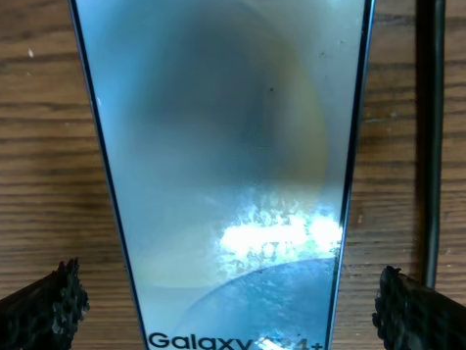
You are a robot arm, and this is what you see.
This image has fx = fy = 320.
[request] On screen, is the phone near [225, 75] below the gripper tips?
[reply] No.
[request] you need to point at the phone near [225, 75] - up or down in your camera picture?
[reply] The answer is up.
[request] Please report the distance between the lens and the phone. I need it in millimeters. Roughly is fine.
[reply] Roughly 84 millimetres from the viewpoint.
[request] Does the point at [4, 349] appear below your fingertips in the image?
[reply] Yes.
